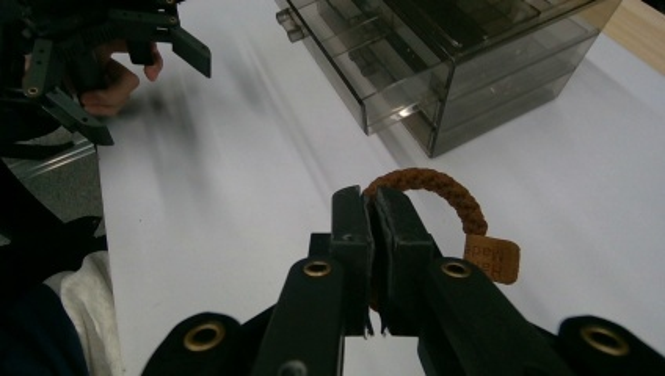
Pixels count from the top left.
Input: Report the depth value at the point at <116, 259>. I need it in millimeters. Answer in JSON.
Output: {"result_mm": 283}
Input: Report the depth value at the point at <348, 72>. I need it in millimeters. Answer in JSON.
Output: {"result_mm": 344}
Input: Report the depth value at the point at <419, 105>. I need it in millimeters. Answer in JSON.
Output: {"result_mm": 233}
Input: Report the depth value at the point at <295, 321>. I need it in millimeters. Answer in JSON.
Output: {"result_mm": 55}
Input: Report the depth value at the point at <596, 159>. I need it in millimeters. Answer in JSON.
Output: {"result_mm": 272}
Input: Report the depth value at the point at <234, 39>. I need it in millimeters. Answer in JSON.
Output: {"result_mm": 398}
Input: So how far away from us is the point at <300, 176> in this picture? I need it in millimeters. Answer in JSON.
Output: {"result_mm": 300}
